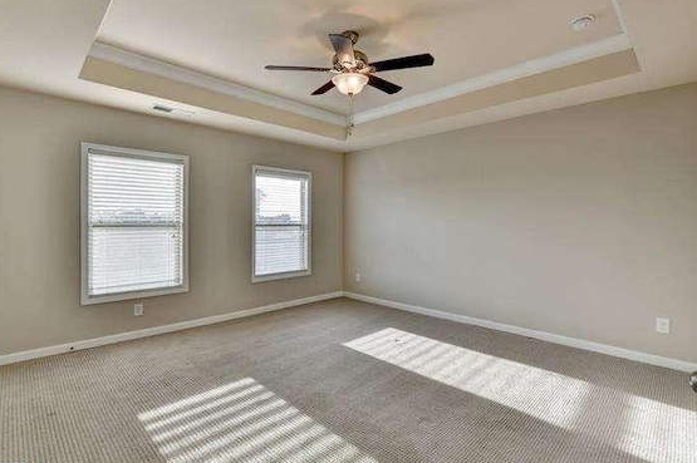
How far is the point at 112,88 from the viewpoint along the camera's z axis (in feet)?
10.9

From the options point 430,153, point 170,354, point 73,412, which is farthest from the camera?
point 430,153

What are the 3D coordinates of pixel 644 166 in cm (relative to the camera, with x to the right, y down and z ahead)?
(264, -58, 321)

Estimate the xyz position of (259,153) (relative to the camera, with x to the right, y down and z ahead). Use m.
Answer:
(-1.18, -1.04, 5.05)

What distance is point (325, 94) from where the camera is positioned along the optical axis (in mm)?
4286

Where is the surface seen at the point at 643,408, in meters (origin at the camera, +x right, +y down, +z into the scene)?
(1.99, 1.19, 2.47)

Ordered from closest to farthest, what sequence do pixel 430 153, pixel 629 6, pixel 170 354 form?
pixel 629 6 < pixel 170 354 < pixel 430 153

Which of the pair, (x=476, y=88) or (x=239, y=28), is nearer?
(x=239, y=28)

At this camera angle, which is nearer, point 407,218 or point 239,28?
point 239,28

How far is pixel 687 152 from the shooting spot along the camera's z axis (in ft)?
9.82

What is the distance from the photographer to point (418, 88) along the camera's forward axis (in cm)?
406

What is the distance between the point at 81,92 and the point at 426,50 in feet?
10.1

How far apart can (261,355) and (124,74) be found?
9.08ft

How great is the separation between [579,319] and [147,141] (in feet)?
15.9

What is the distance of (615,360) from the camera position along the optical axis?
3.31 metres

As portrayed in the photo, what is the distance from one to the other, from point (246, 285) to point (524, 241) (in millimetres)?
3440

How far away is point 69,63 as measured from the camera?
2.87 m

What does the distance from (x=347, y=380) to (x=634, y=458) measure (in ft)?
6.05

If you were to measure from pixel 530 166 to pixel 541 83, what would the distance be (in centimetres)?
95

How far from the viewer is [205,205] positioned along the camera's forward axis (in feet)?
15.1

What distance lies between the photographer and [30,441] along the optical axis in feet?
7.33

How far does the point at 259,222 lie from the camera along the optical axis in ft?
16.8

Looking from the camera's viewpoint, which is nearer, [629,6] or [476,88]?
[629,6]
